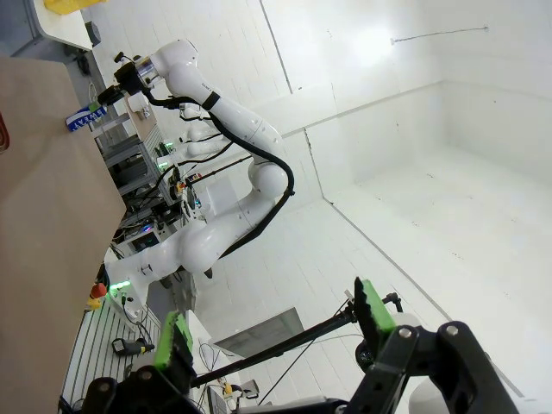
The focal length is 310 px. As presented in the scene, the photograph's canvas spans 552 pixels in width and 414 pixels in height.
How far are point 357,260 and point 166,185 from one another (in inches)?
79.54

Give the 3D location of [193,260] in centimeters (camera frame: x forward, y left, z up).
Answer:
(94.4, 28.2, -12.0)

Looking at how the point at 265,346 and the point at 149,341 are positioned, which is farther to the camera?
the point at 265,346

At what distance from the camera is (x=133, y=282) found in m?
0.95

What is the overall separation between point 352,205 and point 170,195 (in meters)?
2.40

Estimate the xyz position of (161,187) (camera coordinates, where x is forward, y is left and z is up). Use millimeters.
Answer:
(2392, 992, 280)

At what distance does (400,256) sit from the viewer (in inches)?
116.74

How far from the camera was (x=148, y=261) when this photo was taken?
3.167ft

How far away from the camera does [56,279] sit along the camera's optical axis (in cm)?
48.3

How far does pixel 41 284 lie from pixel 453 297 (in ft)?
8.94

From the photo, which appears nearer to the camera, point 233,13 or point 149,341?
point 149,341

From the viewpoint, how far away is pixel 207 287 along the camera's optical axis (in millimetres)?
3799

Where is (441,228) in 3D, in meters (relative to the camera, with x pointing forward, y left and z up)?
(3.038, -1.686, -0.075)

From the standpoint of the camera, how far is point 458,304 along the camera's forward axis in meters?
2.25

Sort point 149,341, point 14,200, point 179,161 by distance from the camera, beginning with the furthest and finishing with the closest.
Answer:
point 179,161, point 149,341, point 14,200

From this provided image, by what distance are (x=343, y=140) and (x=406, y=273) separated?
210.8 centimetres

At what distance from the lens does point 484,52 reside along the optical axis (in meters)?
2.84

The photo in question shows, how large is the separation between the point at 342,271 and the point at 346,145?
6.113ft

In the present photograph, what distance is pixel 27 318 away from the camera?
0.36 meters

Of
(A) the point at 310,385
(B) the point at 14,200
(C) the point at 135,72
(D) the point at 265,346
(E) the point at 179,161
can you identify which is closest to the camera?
(B) the point at 14,200

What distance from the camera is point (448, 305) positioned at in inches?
89.98

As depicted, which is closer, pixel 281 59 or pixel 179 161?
pixel 179 161

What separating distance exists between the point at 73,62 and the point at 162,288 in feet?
9.28
